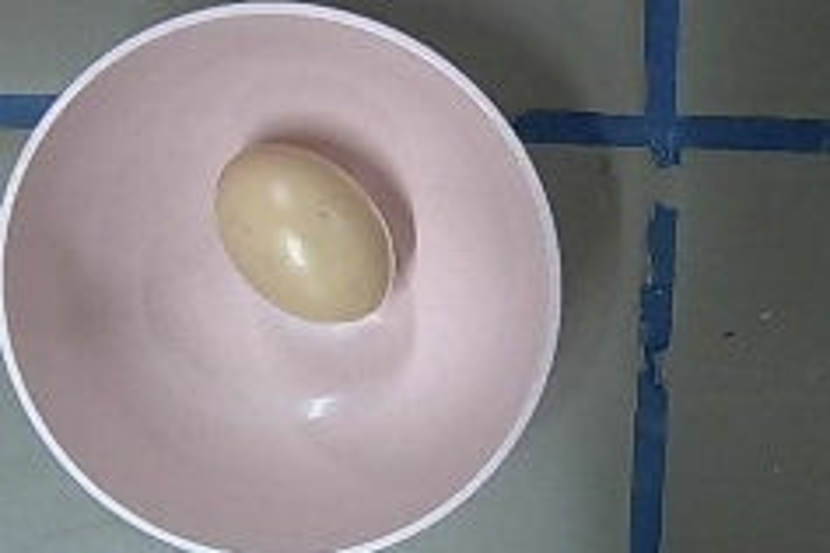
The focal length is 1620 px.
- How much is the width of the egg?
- About 41 mm, judging by the image.
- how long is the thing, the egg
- Around 58 mm long.
